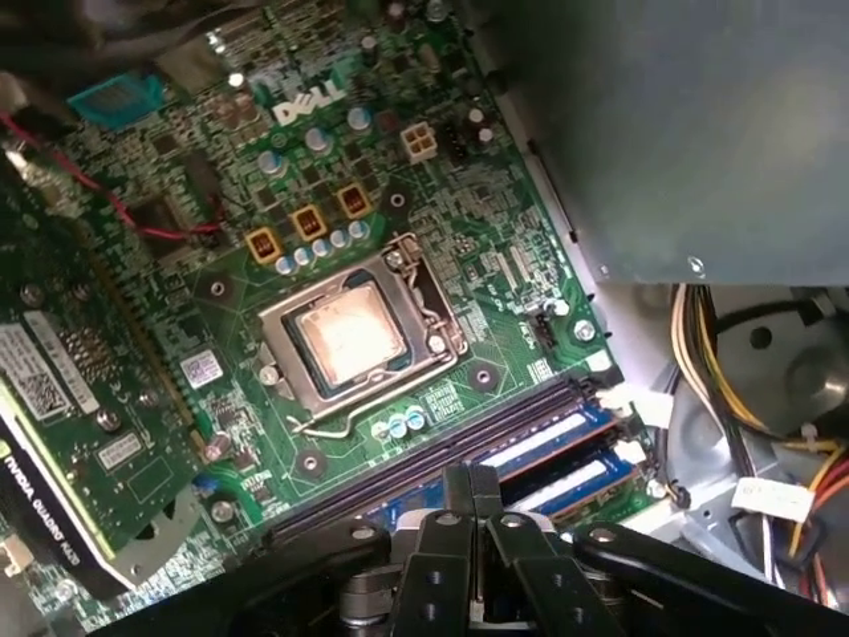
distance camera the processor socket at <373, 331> 0.20 m, roughly.
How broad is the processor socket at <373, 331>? Maybe 0.07 m.
